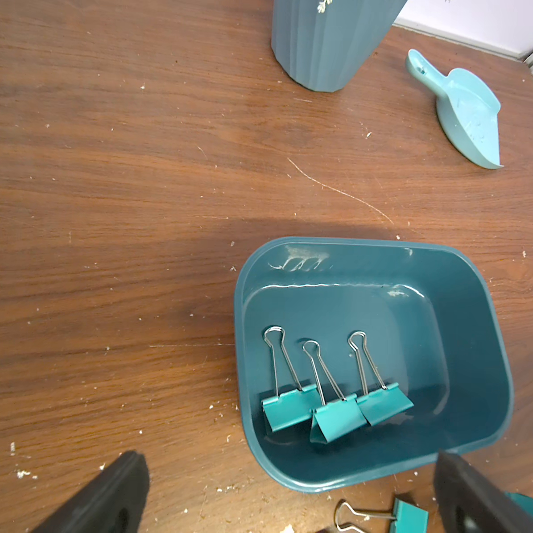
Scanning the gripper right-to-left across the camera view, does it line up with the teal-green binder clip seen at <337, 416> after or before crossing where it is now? before
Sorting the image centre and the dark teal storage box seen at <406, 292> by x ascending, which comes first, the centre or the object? the centre
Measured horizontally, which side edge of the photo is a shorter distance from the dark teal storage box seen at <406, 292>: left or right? right
